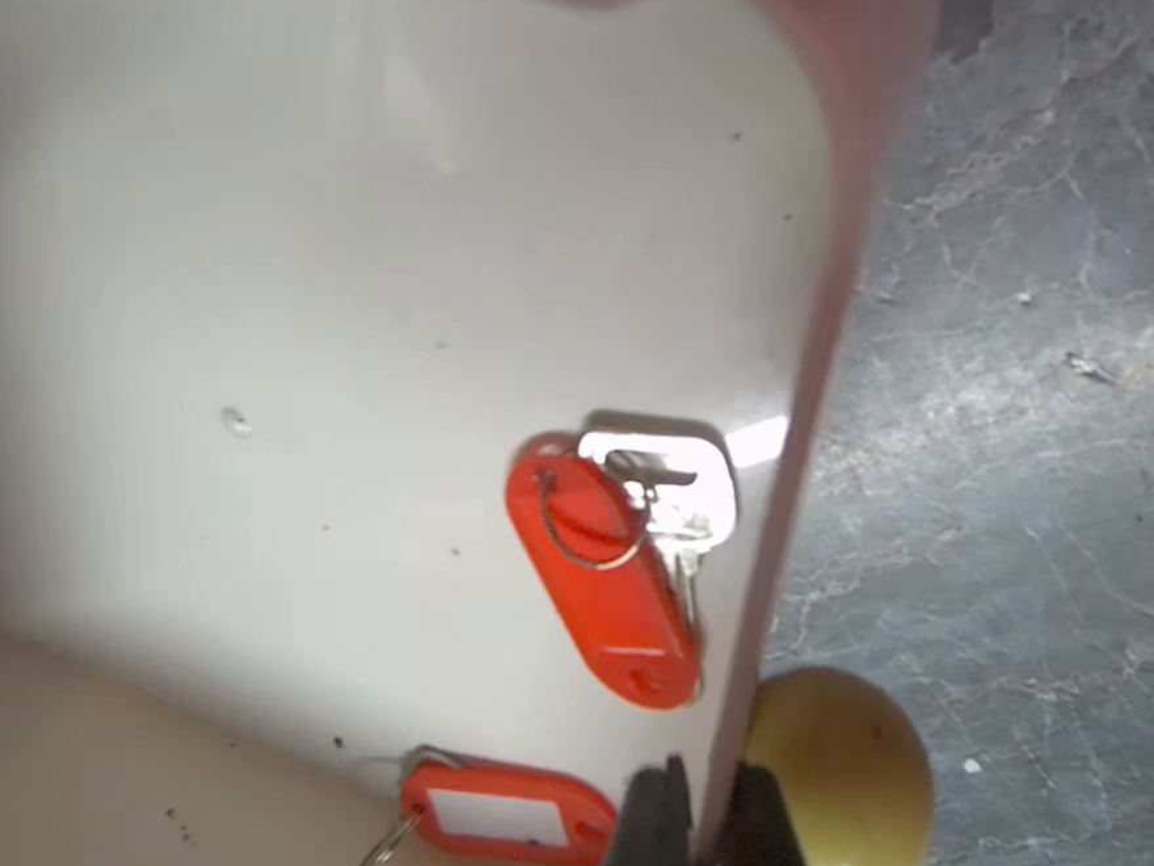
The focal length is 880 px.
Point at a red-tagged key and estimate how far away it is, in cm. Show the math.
Position in the image: (577, 521)
Endpoints: (539, 441), (674, 708)
Span in pixels = sqrt((674 - 539)^2 + (708 - 441)^2) = 299 px
True span ≈ 4.7 cm
Depth = focal length * true span / span in pixels = 880 * 4.7 / 299 = 13.8 cm
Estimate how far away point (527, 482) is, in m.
0.13
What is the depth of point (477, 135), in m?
0.11
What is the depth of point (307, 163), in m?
0.12
